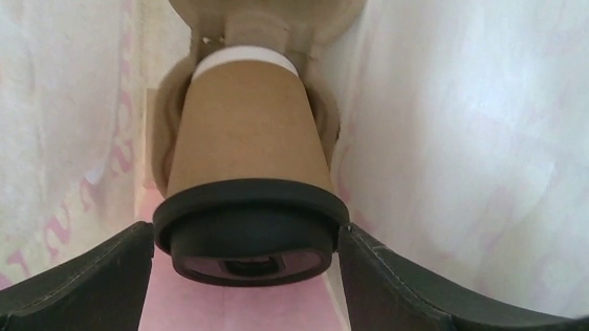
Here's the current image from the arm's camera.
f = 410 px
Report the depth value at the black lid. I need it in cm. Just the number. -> 14.7
